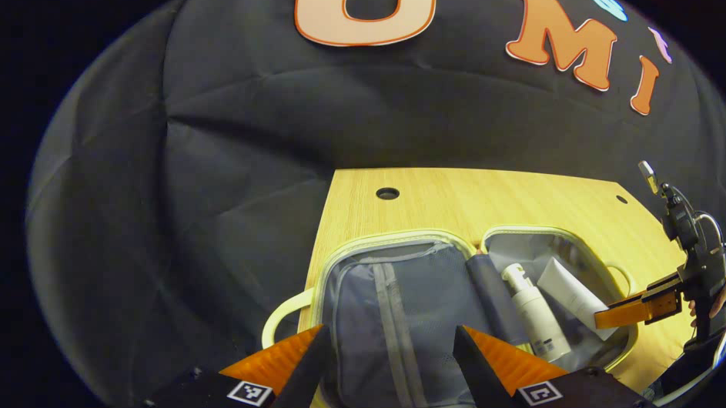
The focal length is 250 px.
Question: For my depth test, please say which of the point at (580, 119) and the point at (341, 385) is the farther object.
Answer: point at (580, 119)

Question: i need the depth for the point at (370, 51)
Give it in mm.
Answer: 429

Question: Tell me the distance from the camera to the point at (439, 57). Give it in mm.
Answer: 425

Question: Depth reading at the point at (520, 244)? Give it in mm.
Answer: 375

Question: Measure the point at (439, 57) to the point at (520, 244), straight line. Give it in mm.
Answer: 466

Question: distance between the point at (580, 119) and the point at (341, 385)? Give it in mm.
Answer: 898

